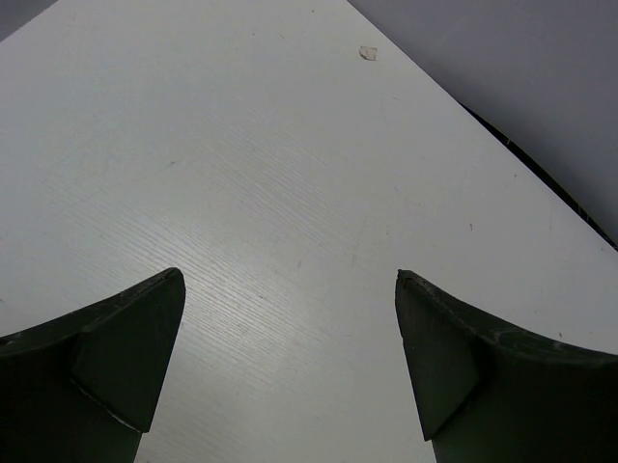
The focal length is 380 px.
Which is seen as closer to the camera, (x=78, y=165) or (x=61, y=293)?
(x=61, y=293)

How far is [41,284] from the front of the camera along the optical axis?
28.5 cm

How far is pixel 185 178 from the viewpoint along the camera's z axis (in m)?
0.353

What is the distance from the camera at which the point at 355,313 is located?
0.394 metres

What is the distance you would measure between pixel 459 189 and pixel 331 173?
0.197m

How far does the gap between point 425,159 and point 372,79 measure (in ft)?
0.410

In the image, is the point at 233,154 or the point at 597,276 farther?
the point at 597,276

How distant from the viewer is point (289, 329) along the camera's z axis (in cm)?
35.9

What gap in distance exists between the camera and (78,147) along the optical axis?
1.050 feet

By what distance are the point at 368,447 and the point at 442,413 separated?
1.016 ft

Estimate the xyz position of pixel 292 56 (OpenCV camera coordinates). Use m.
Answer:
(-0.011, -0.210, 0.443)

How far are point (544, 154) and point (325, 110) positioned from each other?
409mm

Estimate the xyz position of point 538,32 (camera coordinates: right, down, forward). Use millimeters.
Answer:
(297, -255, 471)

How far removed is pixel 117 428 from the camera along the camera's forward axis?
96mm

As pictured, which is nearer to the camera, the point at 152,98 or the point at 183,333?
the point at 183,333

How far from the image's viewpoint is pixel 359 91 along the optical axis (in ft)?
1.557

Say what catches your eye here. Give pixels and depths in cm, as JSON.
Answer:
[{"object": "table", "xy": [291, 145], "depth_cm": 41.1}]

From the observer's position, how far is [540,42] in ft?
1.576
